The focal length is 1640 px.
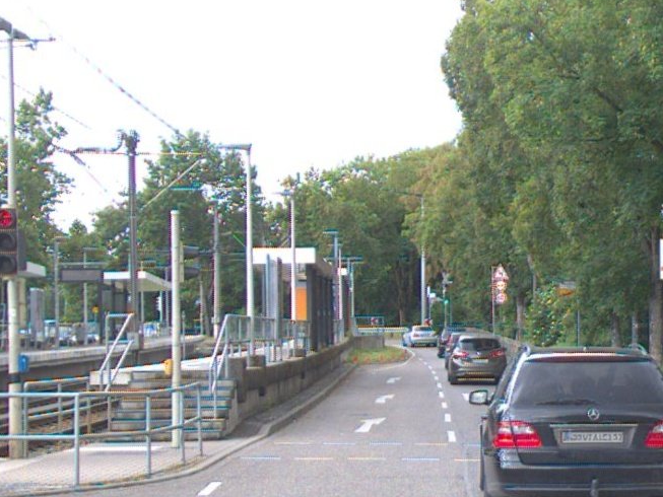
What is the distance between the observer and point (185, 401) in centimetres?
2346

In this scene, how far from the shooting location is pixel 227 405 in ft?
87.0

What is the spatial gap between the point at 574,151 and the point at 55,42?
60.2 ft

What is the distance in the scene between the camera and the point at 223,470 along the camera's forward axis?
64.8ft

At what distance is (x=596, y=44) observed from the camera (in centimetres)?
4165

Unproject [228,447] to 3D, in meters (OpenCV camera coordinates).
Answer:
(-1.42, 2.69, 23.56)

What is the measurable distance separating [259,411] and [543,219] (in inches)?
916

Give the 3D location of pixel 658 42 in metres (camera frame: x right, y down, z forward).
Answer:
(7.49, -4.56, 37.40)

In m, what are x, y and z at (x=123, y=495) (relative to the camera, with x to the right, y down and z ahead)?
(-2.04, 2.34, 16.63)

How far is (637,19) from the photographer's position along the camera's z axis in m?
44.2

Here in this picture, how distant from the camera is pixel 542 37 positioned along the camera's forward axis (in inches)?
1592

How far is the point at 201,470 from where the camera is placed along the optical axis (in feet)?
63.7

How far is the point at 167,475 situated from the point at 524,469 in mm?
6524

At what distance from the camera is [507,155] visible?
48.8 metres

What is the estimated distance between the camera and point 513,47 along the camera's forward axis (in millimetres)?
40695
